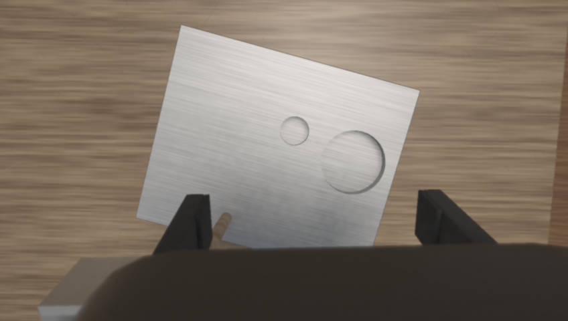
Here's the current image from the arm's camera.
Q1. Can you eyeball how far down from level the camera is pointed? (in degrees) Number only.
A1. 84

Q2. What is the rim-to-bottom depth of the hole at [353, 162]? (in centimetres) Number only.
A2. 0.7

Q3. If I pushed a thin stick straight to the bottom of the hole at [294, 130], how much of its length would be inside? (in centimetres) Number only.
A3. 0.6

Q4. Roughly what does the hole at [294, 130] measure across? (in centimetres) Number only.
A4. 1.5

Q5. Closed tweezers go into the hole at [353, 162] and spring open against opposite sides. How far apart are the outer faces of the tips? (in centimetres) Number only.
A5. 3.3

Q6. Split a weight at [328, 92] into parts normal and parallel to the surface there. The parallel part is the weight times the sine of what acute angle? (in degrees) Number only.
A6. 0

